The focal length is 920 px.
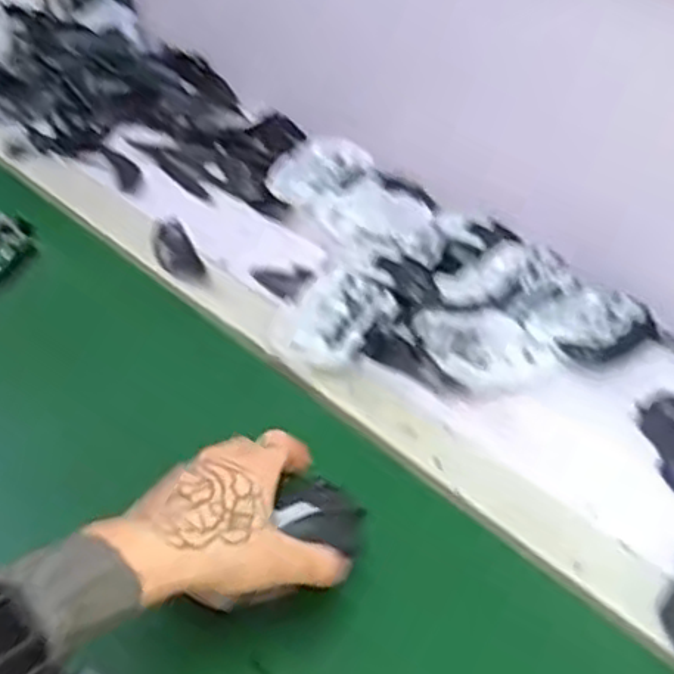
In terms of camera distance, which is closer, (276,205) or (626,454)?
(626,454)

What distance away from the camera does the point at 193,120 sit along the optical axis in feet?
3.321

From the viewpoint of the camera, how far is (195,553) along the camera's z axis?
445 mm

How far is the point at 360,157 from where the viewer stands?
92.9 centimetres

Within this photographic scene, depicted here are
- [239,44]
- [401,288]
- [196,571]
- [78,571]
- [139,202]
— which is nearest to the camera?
[78,571]

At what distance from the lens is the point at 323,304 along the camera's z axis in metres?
0.729

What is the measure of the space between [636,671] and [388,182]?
48.2cm

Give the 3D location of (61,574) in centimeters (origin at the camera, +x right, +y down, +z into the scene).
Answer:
(-12.1, 10.4, 40.1)

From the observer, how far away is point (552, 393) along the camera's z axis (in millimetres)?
704

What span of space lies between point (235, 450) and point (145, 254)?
32.4 centimetres

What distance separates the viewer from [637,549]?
59.4 centimetres

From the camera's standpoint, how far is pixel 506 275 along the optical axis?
2.572 ft

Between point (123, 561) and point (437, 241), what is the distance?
0.477 metres

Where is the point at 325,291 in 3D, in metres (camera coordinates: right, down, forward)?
(-0.010, -0.037, 0.742)

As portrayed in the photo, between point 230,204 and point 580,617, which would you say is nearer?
point 580,617

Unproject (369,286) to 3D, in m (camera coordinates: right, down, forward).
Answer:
(0.027, -0.041, 0.754)

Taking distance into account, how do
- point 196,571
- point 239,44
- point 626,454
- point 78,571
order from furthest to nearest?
point 239,44 > point 626,454 > point 196,571 > point 78,571

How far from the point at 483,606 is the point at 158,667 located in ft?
0.940

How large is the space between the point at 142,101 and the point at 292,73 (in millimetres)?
175

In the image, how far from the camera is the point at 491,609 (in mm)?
689

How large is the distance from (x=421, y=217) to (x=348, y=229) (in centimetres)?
6.8

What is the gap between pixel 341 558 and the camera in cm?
50.5

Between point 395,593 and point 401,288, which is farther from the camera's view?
point 401,288
